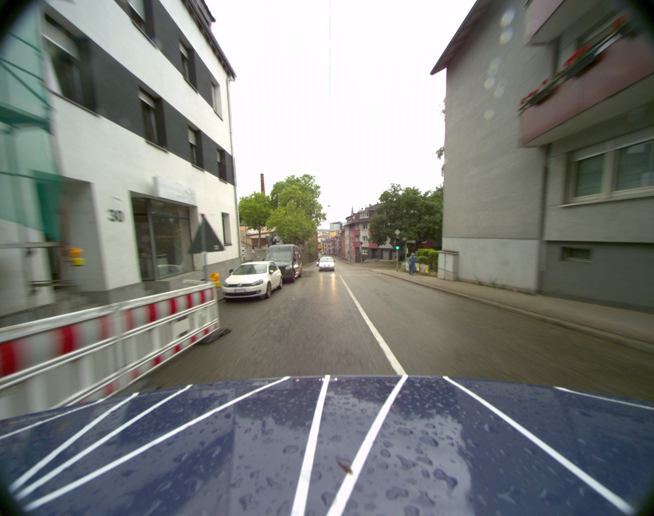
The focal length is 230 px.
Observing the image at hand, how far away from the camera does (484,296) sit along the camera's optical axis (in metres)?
8.07

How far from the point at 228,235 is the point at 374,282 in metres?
8.96

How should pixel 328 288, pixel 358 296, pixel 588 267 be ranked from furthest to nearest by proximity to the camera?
pixel 328 288 > pixel 358 296 > pixel 588 267

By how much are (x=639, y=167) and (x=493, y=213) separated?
3914 millimetres

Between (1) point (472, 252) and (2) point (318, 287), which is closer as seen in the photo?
(1) point (472, 252)

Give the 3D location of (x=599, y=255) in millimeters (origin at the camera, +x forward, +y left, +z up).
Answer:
(5528, -6519, 134)

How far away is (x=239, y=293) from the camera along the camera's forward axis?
27.0ft

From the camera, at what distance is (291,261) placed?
14.8 meters

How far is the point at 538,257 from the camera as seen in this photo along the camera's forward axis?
703 centimetres

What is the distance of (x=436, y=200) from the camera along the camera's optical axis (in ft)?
104

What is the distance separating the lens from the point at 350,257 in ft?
223

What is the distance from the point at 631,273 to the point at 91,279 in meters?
12.2

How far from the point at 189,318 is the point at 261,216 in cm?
5184

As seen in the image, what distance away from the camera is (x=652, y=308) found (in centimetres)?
466

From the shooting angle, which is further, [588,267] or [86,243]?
[588,267]

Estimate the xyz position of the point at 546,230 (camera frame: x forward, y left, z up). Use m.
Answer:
(6.86, -6.51, 0.88)

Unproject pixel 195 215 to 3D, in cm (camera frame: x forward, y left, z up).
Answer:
(951, 549, 185)

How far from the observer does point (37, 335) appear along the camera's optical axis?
4.19 m

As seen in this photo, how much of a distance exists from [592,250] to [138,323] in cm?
944

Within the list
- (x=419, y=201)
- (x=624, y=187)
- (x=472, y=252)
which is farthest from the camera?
(x=419, y=201)

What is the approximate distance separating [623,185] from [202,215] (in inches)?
513

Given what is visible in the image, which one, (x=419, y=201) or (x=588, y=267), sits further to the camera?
(x=419, y=201)

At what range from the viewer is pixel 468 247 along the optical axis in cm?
1054
